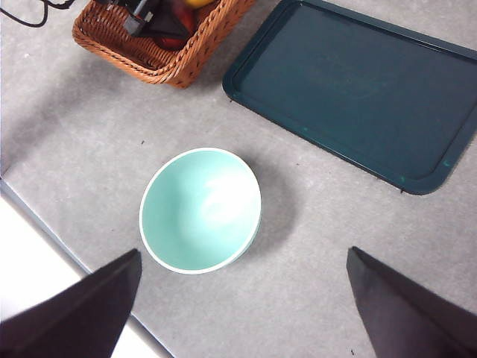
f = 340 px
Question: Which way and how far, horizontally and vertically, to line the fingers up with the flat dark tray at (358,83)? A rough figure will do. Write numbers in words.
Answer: twelve centimetres to the right; four centimetres up

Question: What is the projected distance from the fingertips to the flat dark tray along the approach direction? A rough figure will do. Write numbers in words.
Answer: twenty-eight centimetres

